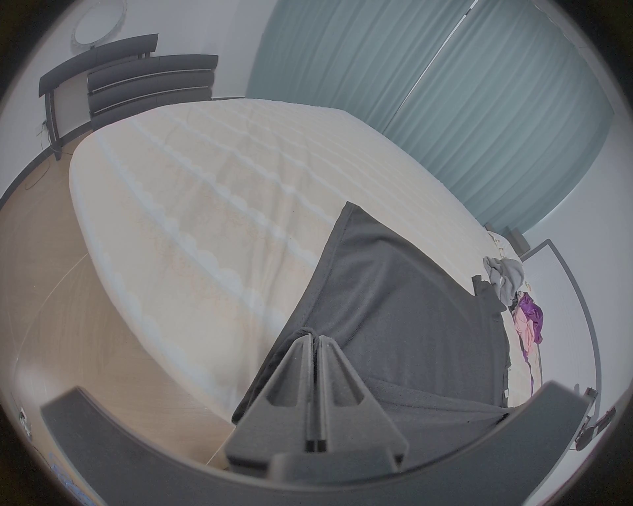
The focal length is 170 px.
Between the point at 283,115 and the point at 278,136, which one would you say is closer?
the point at 278,136

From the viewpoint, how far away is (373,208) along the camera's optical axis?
1.017 ft

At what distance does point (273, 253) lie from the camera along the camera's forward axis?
0.174 meters

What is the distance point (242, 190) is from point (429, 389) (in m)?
0.334

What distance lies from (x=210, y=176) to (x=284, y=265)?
0.156m

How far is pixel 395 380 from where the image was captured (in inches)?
5.38

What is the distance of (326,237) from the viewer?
0.713 feet

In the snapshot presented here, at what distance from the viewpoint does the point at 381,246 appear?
242mm

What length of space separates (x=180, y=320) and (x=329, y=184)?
0.287 metres

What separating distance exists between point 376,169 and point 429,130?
1.231m

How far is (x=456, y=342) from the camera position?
0.669ft

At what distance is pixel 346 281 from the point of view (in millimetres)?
186

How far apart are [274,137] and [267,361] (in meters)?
0.393

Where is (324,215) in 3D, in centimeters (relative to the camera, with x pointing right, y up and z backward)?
(1.2, 5.3, -24.0)

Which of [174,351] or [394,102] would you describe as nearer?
[174,351]

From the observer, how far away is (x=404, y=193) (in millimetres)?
443

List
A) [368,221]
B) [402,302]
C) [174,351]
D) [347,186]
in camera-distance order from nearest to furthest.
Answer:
[174,351], [402,302], [368,221], [347,186]

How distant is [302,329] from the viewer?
139mm

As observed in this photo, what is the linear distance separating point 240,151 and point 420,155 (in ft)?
5.113

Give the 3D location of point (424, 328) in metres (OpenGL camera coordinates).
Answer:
(0.147, -0.101, -0.194)

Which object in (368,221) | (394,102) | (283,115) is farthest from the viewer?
(394,102)

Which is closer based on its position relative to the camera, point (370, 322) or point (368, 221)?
point (370, 322)

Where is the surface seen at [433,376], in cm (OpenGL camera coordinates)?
(14.6, -15.2, -15.5)
